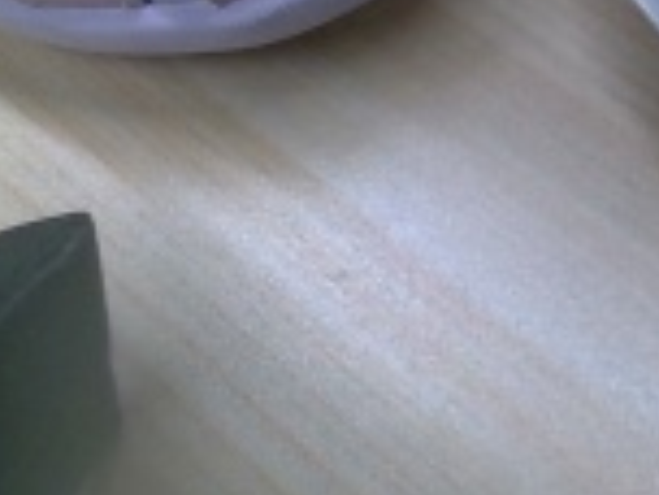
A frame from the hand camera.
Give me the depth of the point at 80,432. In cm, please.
Estimated at 8.4 cm.
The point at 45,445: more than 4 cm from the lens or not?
Yes
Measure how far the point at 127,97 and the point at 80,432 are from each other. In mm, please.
Close to 49 mm.
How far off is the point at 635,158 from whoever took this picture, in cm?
The point at 635,158 sits about 10.6 cm away.
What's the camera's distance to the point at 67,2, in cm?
Estimated at 10.7 cm.
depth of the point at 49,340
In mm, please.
It's roughly 76 mm from the lens.
